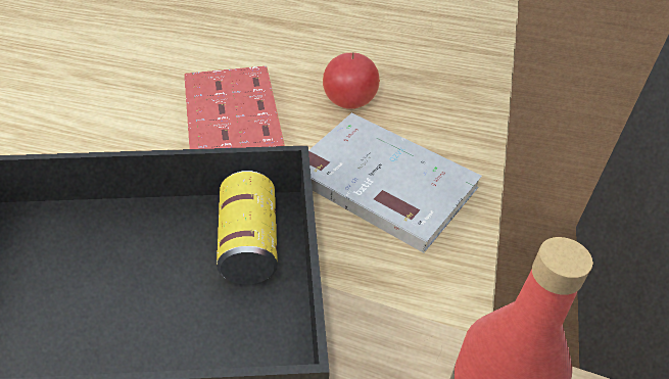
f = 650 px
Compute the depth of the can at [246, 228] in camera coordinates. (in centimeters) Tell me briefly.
Approximately 69.2 centimeters.
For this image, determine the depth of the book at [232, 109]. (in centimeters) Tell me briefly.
Somewhere near 91.1 centimeters.
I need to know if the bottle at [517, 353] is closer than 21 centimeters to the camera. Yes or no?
No.
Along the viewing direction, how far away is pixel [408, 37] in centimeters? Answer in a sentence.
The camera is 108.9 centimeters from pixel [408, 37].
